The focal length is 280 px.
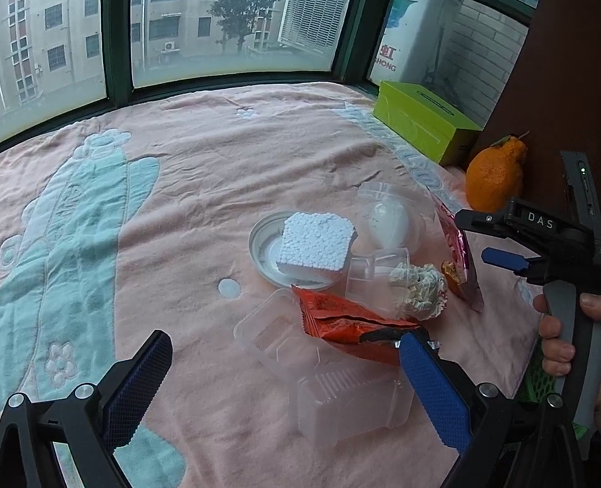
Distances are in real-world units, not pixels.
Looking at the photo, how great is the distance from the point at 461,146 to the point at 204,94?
51.5 centimetres

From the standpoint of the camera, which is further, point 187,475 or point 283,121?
point 283,121

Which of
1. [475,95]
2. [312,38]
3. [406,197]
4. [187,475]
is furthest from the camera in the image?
[475,95]

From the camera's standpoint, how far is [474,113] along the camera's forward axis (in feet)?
3.08

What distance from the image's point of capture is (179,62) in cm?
47.2

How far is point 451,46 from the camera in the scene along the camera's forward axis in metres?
0.80

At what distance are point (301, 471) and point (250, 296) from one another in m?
0.15

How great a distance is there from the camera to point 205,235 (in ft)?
0.87

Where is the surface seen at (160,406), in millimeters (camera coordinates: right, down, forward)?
(-99, 116, 158)

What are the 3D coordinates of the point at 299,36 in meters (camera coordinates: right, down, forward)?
(0.007, -0.542, 0.585)

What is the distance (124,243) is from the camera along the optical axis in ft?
0.78

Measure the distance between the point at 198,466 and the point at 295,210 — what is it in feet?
0.87

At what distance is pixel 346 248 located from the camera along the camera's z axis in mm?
233

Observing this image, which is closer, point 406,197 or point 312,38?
point 406,197

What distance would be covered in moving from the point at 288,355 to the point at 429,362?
0.14m

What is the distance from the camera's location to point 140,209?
0.893ft

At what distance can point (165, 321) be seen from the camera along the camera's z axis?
20.2 centimetres

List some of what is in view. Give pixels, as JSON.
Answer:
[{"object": "clear plastic tray", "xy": [352, 404]}]
